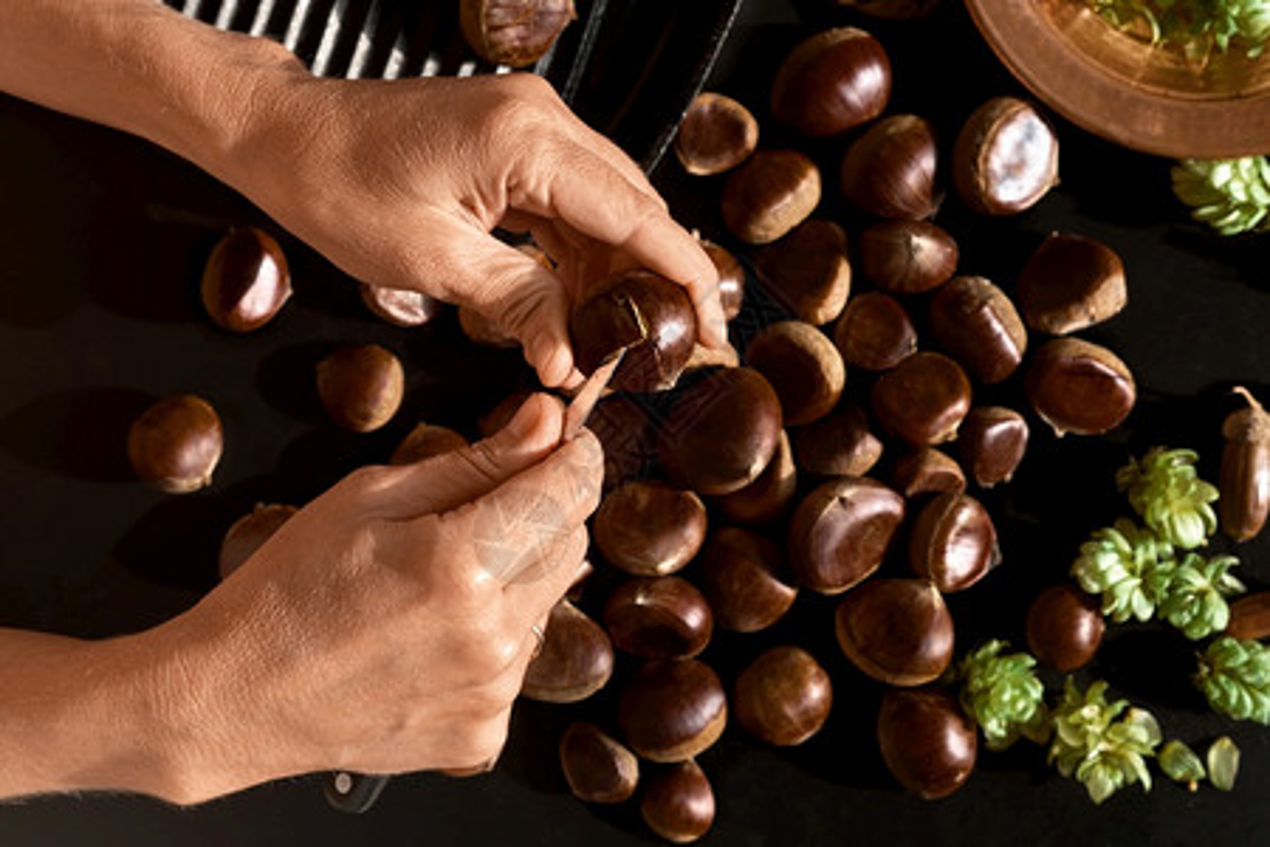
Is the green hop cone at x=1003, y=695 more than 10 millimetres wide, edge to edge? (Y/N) Y
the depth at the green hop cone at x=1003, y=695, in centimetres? Its depth is about 40.2 centimetres.
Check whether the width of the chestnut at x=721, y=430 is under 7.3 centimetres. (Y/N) Y
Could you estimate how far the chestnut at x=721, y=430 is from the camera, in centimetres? It's roughly 39.2 centimetres from the lens.
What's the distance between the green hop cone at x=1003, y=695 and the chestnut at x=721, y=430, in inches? About 3.5 inches.
